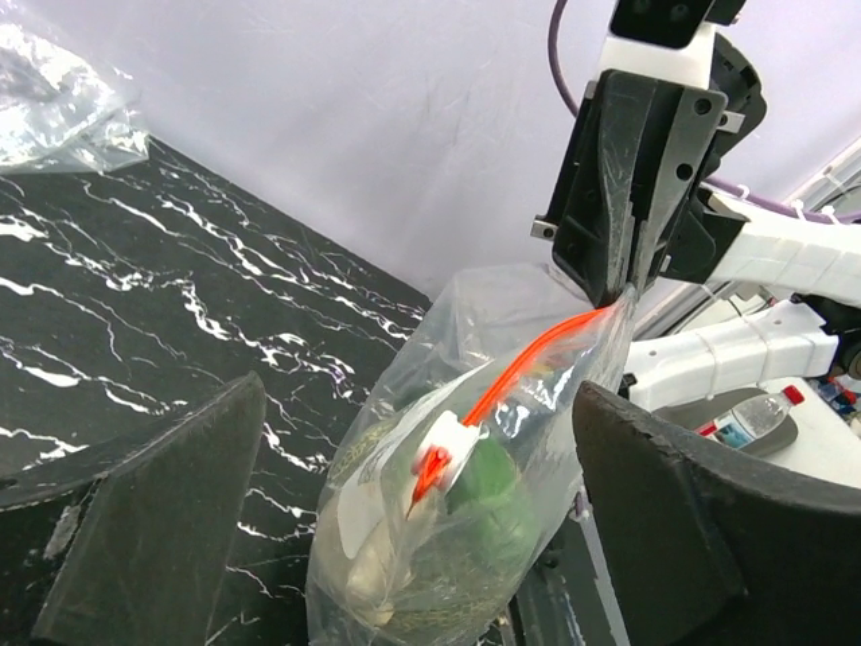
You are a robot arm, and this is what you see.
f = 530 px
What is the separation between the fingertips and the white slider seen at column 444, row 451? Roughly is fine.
roughly 2 cm
